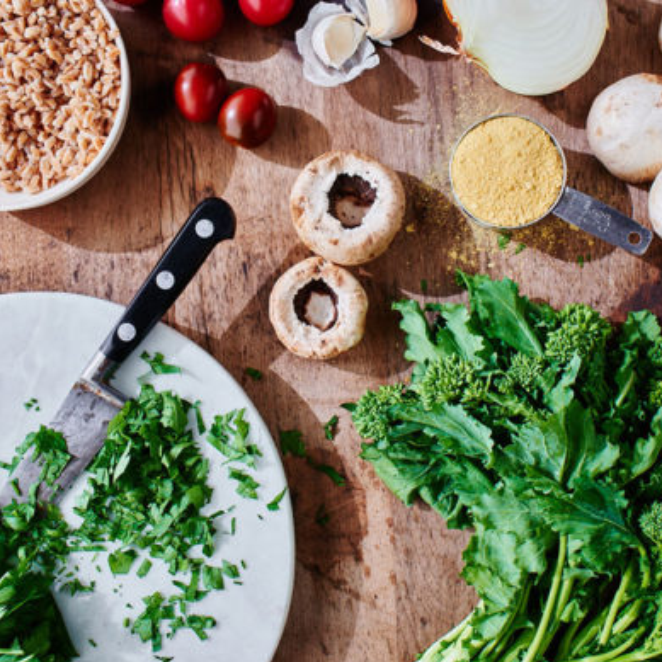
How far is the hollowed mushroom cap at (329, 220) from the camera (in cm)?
60.6
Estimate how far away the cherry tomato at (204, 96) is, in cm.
61.4
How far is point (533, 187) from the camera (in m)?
0.618
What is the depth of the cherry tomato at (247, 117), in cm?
61.1
